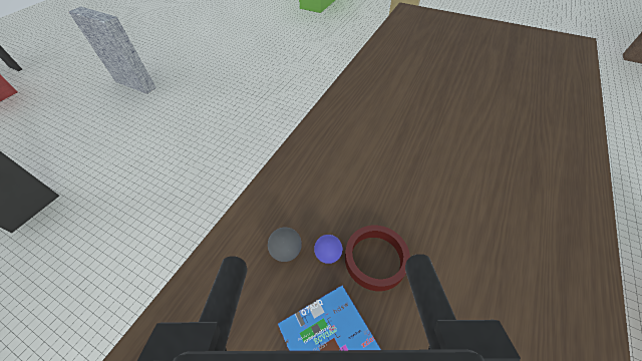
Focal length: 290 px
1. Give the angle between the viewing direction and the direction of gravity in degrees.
37
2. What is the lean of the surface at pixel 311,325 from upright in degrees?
90
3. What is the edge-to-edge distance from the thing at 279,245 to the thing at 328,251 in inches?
0.8
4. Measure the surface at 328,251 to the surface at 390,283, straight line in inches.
3.8
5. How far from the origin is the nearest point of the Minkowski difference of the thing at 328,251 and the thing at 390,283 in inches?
0.2
